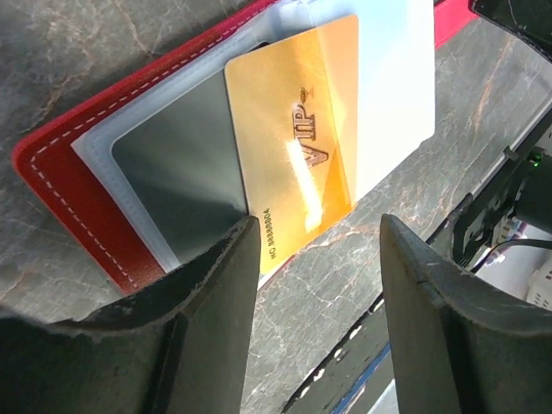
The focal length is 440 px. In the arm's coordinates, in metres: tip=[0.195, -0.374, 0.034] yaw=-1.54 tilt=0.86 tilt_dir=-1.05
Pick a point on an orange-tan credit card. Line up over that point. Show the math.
Orange-tan credit card: at (290, 80)
Where the gripper would land: (286, 206)
Error right in the picture ≈ 0.002 m
Error up in the picture ≈ 0.046 m
Picture right, in the arm's axes = (cos(yaw), sin(yaw)) = (cos(-1.54), sin(-1.54)) = (0.031, -1.000)
Picture up, in the arm's axes = (-sin(yaw), cos(yaw)) = (1.000, 0.031)
Move = error right × picture right + error up × picture up = 0.002 × (0.031, -1.000) + 0.046 × (1.000, 0.031) = (0.046, -0.001) m
New position = tip + move = (0.195, -0.374) + (0.046, -0.001) = (0.241, -0.375) m
Distance to move = √(0.046² + (-0.001)²) = 0.046 m
Lined up to begin with (within 0.02 m)? 0.046 ≥ 0.02, so no
